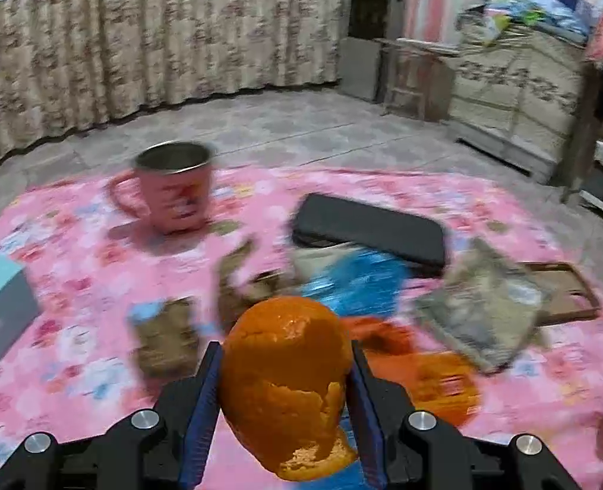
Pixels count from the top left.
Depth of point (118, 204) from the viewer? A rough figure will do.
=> Around 32 centimetres
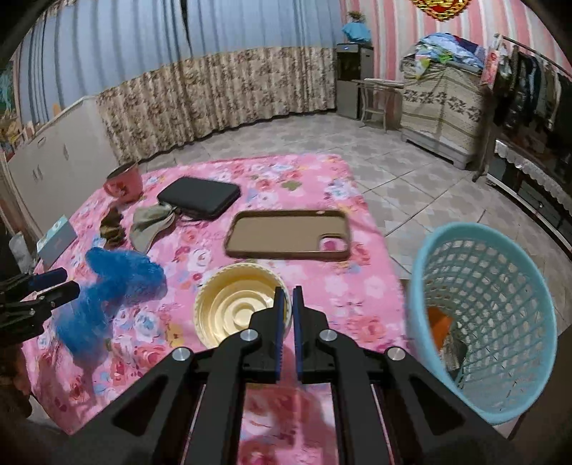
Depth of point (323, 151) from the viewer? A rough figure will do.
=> Around 162 centimetres
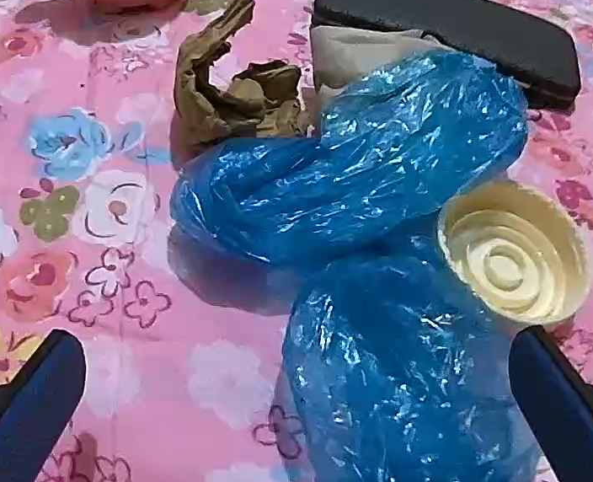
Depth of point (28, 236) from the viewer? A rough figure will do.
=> Around 17 centimetres
